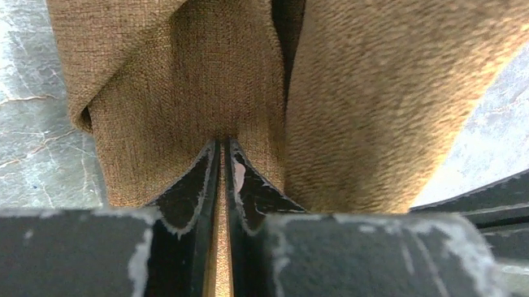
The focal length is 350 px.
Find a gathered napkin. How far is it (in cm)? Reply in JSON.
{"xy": [307, 31], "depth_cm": 9.7}
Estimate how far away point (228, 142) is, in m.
0.140
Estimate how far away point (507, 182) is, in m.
0.094
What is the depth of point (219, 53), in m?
0.134
